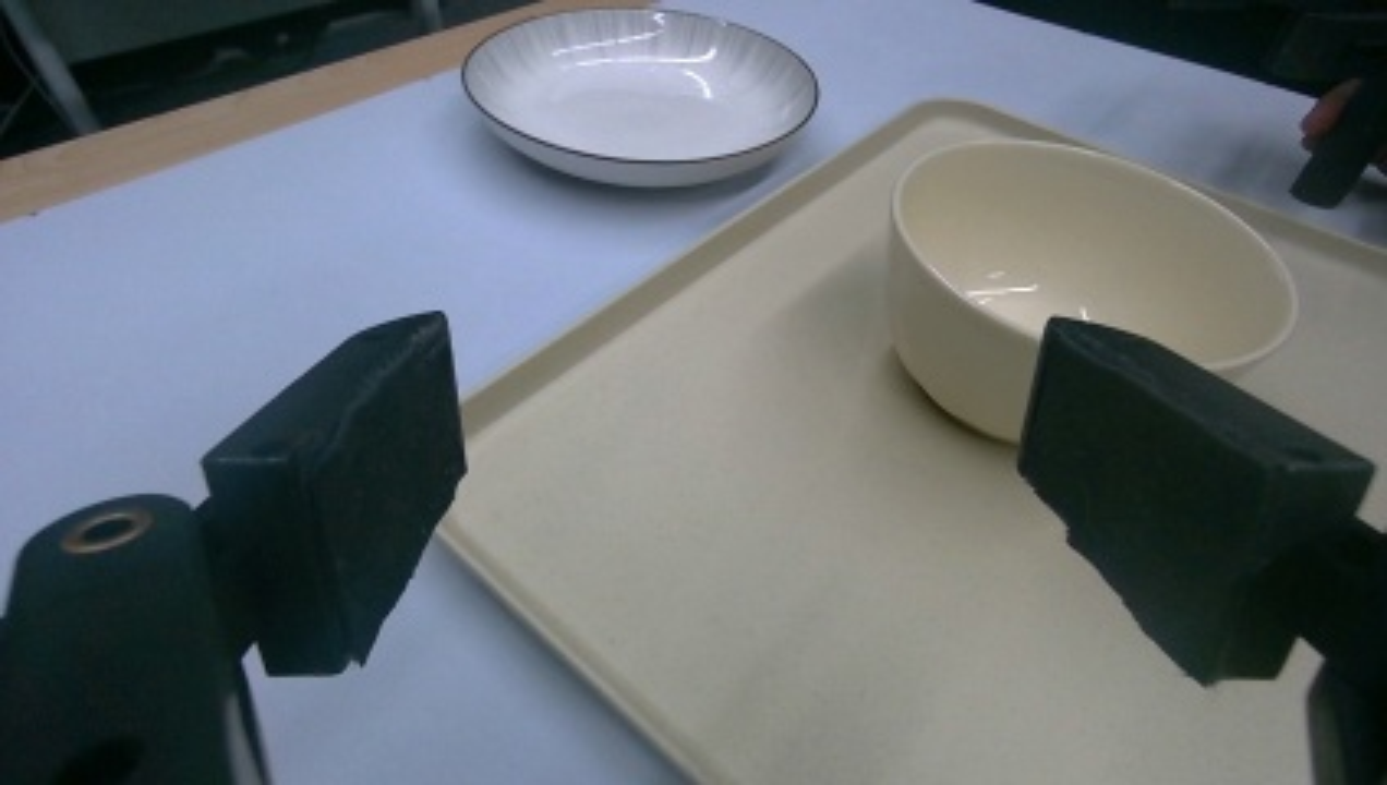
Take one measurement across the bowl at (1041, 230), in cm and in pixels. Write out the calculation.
Actual size ≈ 12.2 cm
Edges: (890, 320), (1235, 217)
Size in pixels = √((1235 − 890)² + (320 − 217)²) = 360 px
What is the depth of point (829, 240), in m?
0.323
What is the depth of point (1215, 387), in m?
0.079
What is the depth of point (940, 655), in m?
0.193
